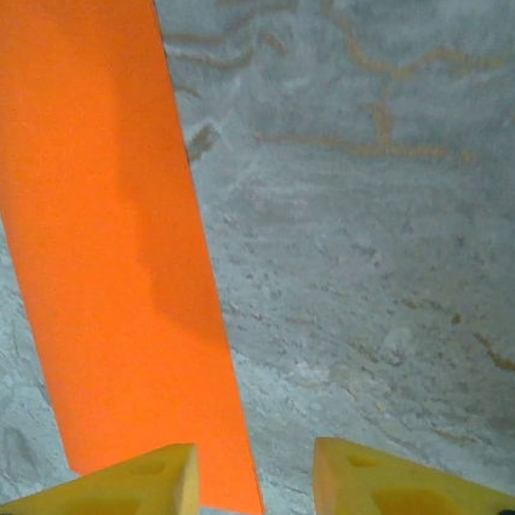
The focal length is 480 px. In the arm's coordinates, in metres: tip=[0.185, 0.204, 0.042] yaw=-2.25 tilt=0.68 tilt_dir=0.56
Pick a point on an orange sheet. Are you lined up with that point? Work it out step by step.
Orange sheet: at (64, 68)
Spot straight below the gripper: (327, 405)
Gap right in the image ≈ -0.088 m
Gap up in the image ≈ 0.088 m
Image right, in the arm's axes = (cos(yaw), sin(yaw)) = (cos(-2.25), sin(-2.25)) = (-0.628, -0.778)
Image up, in the arm's axes = (-sin(yaw), cos(yaw)) = (0.778, -0.628)
Move = gap right × image right + gap up × image up = -0.088 × (-0.628, -0.778) + 0.088 × (0.778, -0.628) = (0.124, 0.013) m
Goal = tip + move = (0.185, 0.204) + (0.124, 0.013) = (0.309, 0.217) m
Length of the move = √(0.124² + 0.013²) = 0.125 m
Lined up (within 0.02 m)? 0.125 ≥ 0.02, so no
